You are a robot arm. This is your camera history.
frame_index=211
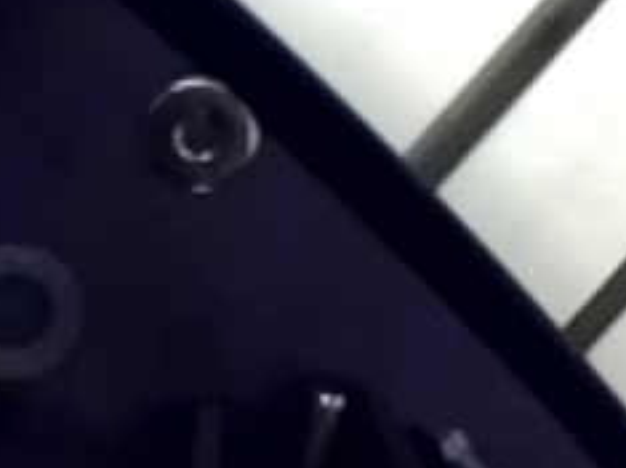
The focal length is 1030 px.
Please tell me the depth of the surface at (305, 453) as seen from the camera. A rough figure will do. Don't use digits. Seven inches
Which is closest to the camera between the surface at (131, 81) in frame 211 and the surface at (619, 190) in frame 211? The surface at (131, 81) in frame 211
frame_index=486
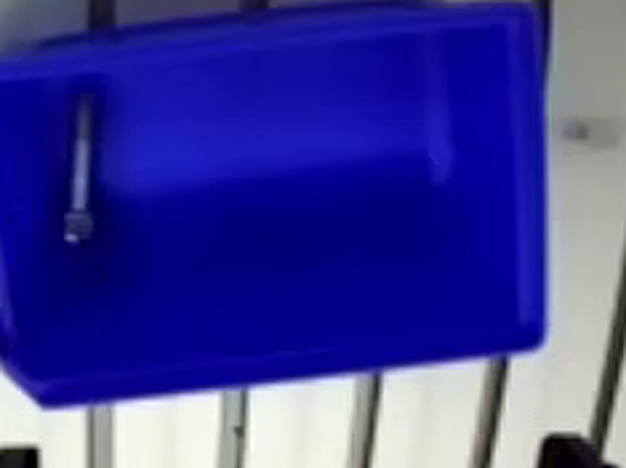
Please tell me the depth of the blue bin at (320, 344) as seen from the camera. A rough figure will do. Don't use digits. Twelve inches
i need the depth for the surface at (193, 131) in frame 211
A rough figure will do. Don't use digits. Six inches
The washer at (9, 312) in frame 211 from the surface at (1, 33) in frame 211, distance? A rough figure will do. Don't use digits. Two inches
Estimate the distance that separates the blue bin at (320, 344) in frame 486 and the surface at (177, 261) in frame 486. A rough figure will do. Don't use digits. Three inches
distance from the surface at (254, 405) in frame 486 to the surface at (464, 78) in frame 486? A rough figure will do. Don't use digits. Six inches
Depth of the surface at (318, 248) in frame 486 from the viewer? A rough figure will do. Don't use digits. Fourteen inches
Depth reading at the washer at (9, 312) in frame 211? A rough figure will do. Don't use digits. Six inches
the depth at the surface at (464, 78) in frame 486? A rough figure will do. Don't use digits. Thirteen inches
